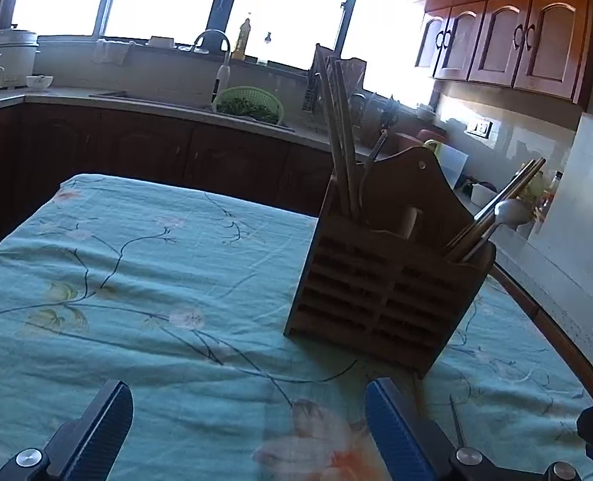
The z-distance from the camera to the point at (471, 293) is 273 millimeters.
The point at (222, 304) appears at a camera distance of 317 millimeters.
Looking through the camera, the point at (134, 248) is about 358 millimeters away.
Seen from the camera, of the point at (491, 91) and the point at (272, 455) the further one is the point at (491, 91).
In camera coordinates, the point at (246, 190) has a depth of 1348 millimeters.
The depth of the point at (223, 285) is 345 millimeters.
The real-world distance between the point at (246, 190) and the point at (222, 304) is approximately 1066 millimeters.
